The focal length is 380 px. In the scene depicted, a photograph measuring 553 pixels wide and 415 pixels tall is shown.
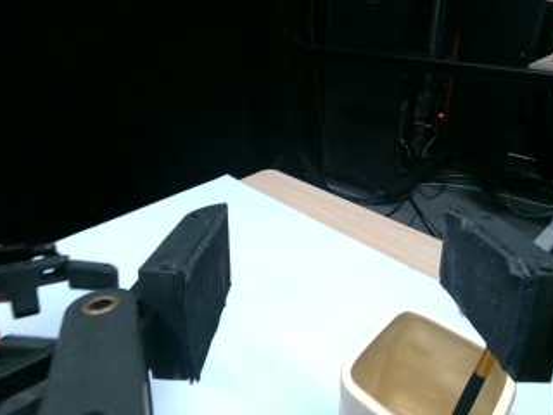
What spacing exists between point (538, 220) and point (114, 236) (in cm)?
172.1

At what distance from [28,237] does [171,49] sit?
2.501 ft

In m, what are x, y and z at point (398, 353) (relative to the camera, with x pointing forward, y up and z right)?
(0.272, -0.108, 0.091)

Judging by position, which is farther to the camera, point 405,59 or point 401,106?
point 401,106

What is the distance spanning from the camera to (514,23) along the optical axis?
1355 mm

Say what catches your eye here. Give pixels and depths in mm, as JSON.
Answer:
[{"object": "cup", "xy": [420, 370], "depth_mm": 270}]

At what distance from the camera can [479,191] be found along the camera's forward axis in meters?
1.835

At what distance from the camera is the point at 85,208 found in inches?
50.44

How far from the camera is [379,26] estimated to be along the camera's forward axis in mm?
1424

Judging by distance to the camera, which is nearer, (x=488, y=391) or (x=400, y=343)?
(x=488, y=391)

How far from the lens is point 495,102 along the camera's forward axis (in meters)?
1.602

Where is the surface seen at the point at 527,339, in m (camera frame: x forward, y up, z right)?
(0.067, -0.025, 0.047)

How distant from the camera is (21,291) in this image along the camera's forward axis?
293mm

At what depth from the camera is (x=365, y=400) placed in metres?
0.201

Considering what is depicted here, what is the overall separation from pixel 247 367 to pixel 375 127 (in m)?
1.454

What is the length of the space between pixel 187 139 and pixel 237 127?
0.256 metres

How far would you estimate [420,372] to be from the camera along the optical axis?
0.889 feet

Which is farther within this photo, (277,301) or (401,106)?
(401,106)
